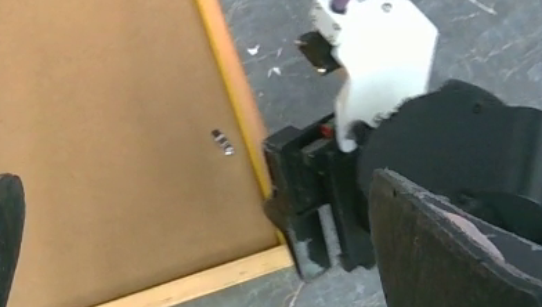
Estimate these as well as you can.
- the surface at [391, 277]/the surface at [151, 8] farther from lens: surface at [151, 8]
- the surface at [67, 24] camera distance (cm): 43.8
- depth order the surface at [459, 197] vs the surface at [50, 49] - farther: surface at [50, 49]
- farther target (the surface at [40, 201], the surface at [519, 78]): surface at [519, 78]
